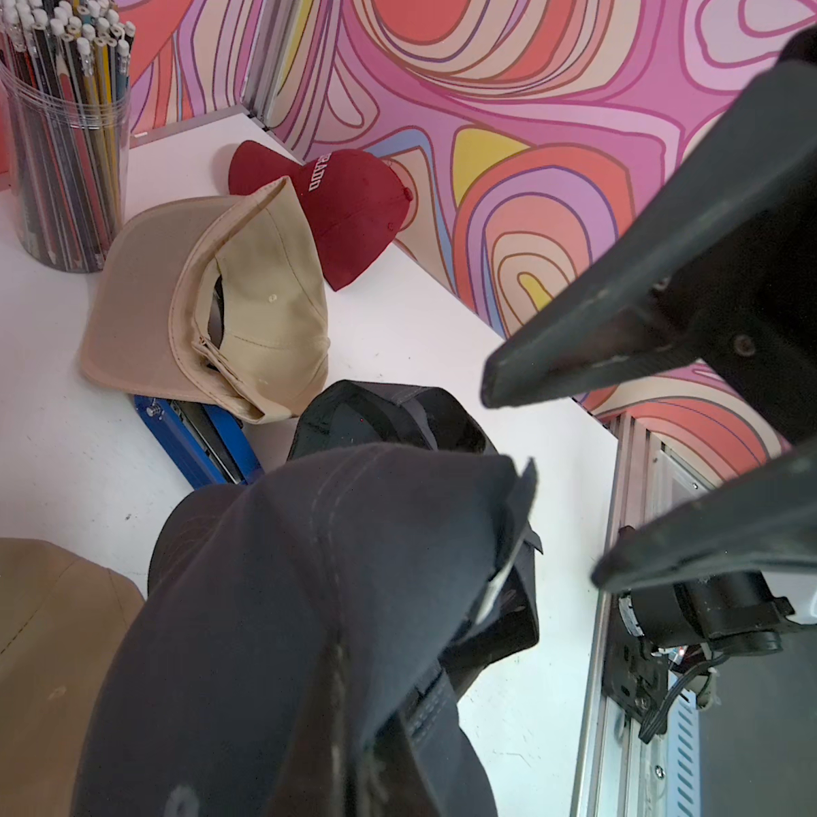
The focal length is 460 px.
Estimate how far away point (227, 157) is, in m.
0.604
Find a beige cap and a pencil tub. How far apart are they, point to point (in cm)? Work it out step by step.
Beige cap: at (243, 239), depth ≈ 40.0 cm
Pencil tub: at (66, 129), depth ≈ 31.9 cm
Difference in the image plane ≈ 11.6 cm
Depth difference = 40.0 - 31.9 = 8.1 cm
Distance = √(difference in the image plane² + depth difference²) = √(11.6² + 8.1²) = 14.1 cm
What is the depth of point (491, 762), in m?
0.356
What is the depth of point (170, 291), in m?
0.391
